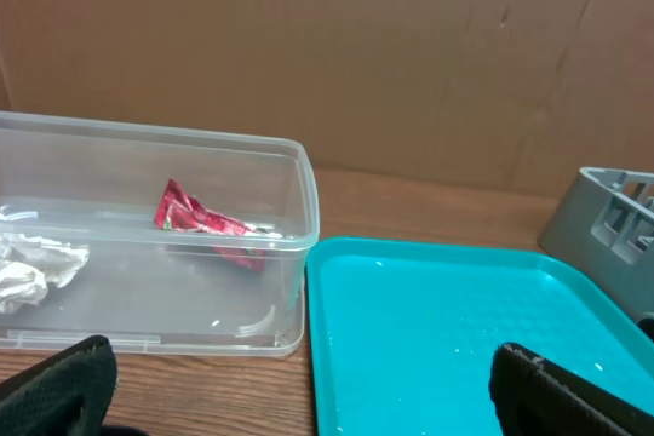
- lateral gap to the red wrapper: left 12 centimeters
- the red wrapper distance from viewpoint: 39 centimeters
